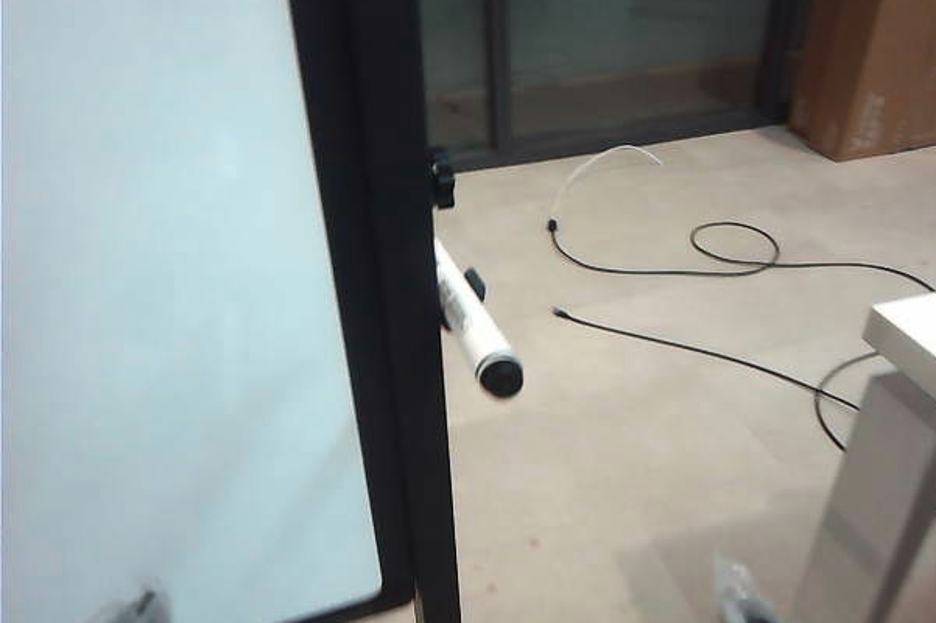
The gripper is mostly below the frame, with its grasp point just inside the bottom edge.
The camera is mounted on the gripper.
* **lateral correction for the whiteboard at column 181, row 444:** Left.
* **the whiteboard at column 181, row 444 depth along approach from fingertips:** 5.8 inches.
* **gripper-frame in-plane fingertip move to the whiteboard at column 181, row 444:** 4.8 inches to the left, then 4.1 inches down.
